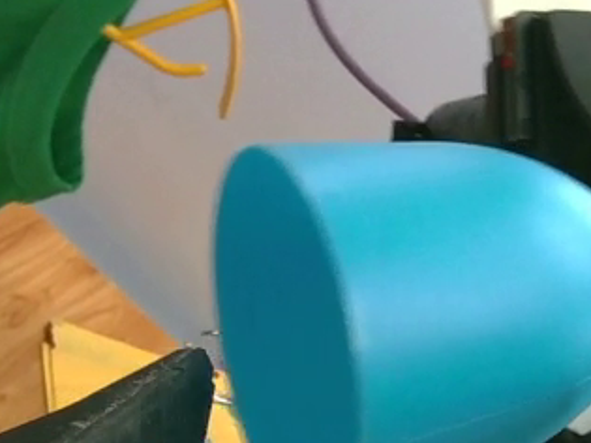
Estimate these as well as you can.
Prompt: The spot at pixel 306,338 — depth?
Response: I'd estimate 145 millimeters.

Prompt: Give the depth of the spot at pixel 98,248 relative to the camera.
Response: I'd say 1012 millimeters.

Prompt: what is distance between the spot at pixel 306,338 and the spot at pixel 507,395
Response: Around 41 millimeters, point to point.

